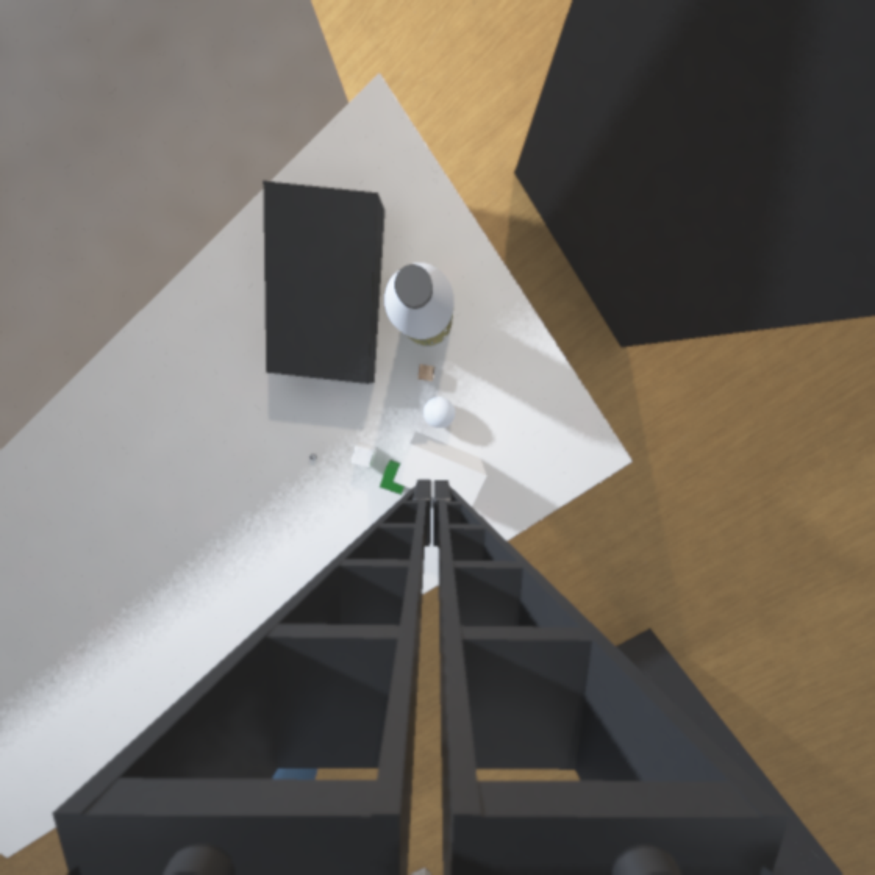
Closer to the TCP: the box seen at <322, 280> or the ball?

ball

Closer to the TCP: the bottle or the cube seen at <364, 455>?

bottle

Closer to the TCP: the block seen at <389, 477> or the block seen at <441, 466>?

block seen at <441, 466>

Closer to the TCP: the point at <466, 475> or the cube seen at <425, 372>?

point at <466, 475>

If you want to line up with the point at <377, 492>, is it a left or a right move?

left

